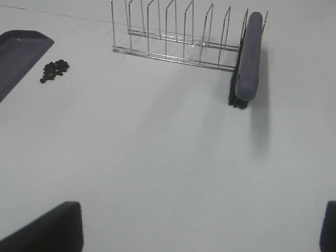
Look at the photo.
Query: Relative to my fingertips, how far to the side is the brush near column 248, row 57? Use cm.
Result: Right: 7.1 cm.
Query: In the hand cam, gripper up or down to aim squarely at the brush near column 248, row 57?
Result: Up.
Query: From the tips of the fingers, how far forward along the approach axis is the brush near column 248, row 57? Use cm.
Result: About 35.0 cm.
